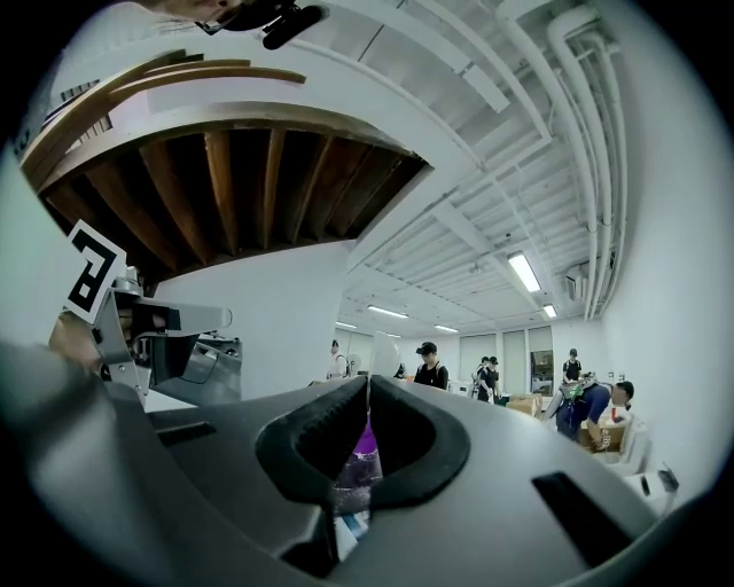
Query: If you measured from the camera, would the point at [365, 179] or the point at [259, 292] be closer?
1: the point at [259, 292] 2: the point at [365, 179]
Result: 2
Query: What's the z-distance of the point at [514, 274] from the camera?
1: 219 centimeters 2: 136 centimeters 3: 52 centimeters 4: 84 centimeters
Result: 1
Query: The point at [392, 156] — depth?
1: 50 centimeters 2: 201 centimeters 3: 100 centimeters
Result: 3
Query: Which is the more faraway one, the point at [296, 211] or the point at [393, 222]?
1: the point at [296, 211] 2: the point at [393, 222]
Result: 2
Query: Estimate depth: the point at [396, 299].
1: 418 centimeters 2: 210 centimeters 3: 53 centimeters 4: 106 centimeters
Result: 1
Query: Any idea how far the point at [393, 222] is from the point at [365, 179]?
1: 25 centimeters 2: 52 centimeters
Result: 2
